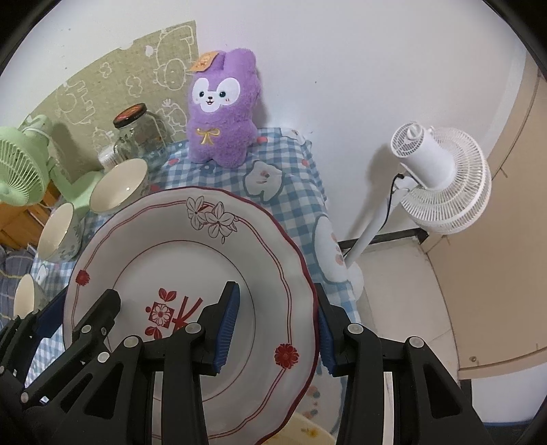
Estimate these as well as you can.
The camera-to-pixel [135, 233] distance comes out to 13.7 cm.
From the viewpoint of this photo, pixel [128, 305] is 12.5 cm away.
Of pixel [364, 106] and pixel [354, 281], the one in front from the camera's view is pixel [364, 106].
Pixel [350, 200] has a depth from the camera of 72.3 cm.
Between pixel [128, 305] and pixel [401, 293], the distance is 116.9 cm.
